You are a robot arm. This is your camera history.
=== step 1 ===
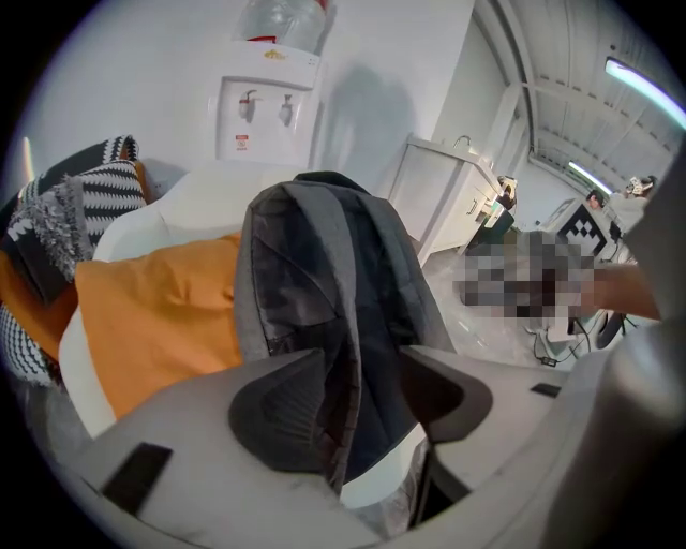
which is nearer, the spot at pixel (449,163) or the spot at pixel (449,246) spot at pixel (449,163)
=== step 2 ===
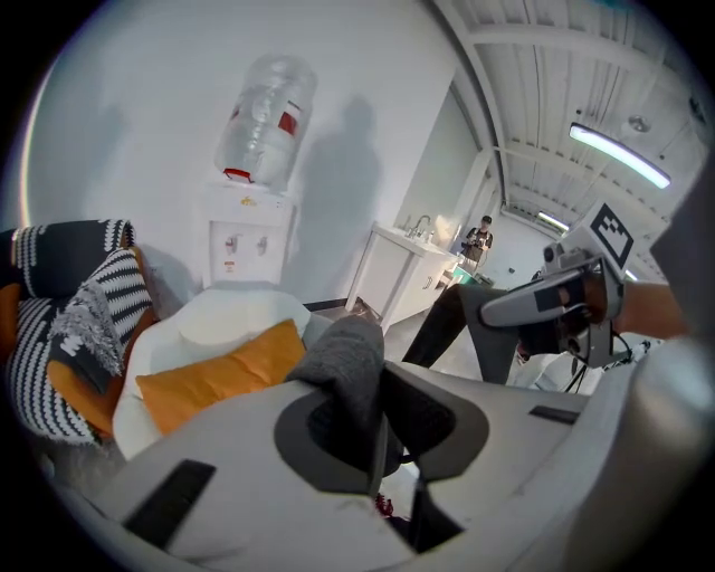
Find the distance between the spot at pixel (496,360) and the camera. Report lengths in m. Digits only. 0.12
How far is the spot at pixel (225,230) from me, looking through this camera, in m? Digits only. 0.43
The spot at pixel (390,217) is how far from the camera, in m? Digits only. 1.35
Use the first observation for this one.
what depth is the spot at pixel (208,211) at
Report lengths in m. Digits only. 0.25
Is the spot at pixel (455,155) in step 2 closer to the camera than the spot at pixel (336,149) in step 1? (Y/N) N
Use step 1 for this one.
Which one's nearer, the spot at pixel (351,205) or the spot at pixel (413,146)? spot at pixel (351,205)
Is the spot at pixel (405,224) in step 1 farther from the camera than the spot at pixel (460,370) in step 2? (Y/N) N
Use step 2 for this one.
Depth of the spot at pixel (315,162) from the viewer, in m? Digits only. 0.76
